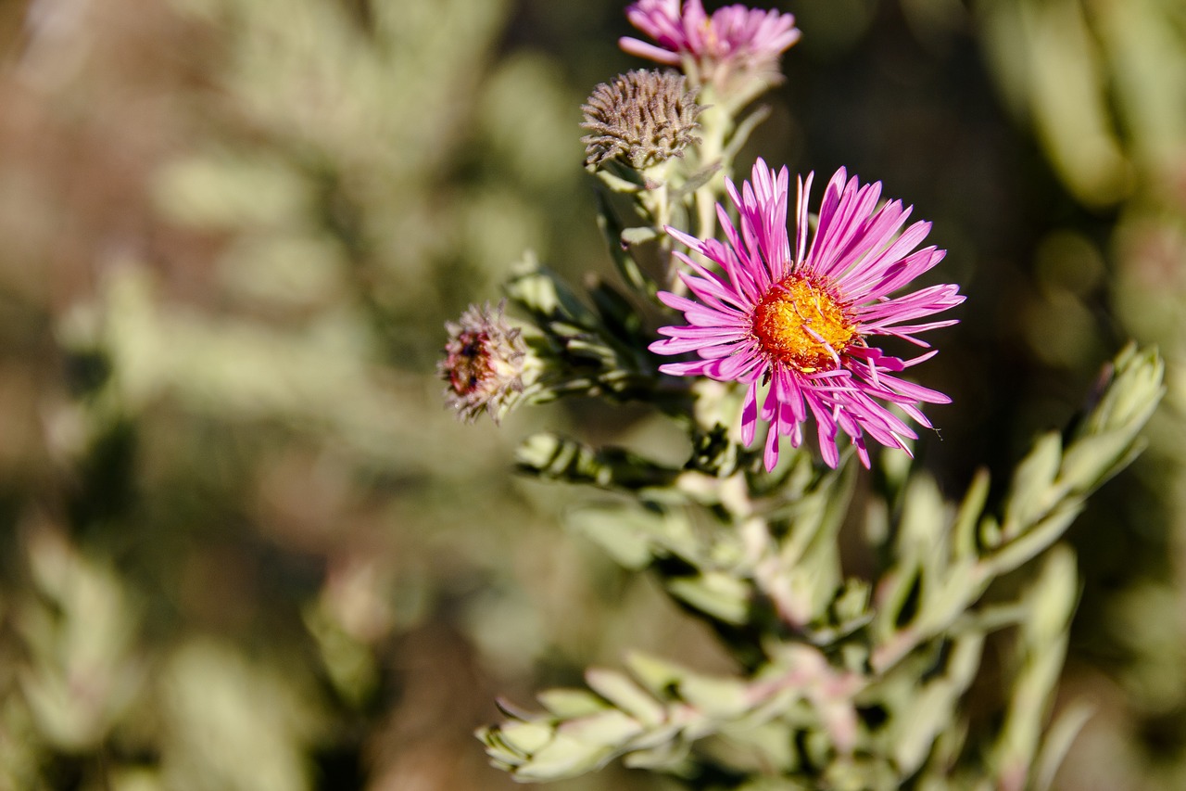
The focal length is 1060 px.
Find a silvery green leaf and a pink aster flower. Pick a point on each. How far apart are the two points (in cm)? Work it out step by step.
Silvery green leaf: at (564, 759), depth ~ 10.9 cm
Pink aster flower: at (812, 313), depth ~ 10.6 cm
Gap in the image plane ~ 5.2 cm
Depth gap = 10.9 - 10.6 = 0.3 cm
Distance = sqrt(gap in the image plane**2 + depth gap**2) = sqrt(5.2**2 + 0.3**2) = 5.2 cm
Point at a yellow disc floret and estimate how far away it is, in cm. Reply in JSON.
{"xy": [801, 325], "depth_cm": 10.5}
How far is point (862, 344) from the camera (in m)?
0.11
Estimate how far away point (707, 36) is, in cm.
11.3
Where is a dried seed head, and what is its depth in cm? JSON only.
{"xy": [639, 119], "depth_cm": 10.1}
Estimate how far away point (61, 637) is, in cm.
16.2
